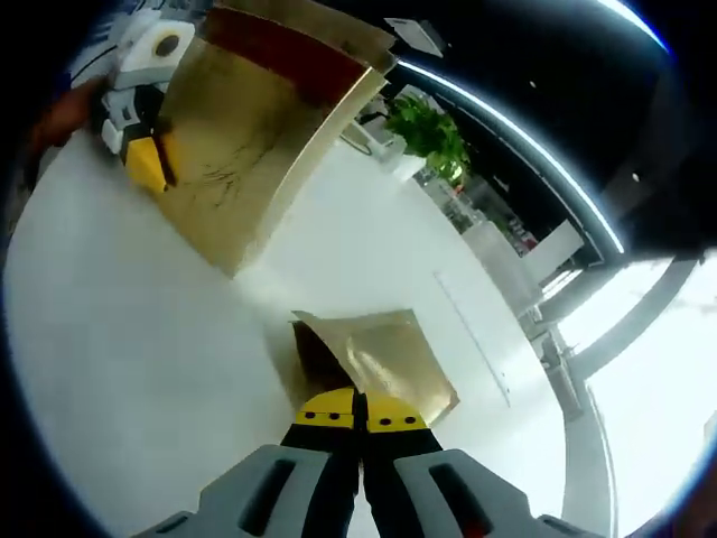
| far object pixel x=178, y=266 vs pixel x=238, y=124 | pixel x=178, y=266 |
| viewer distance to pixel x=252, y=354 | 4.9 inches |
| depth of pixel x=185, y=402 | 3.0 inches |
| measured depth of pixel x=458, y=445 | 7.2 inches |
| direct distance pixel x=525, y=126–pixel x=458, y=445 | 175.5 inches |
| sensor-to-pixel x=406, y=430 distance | 2.9 inches |
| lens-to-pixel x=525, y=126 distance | 107.5 inches |
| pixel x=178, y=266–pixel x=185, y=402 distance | 3.4 inches |
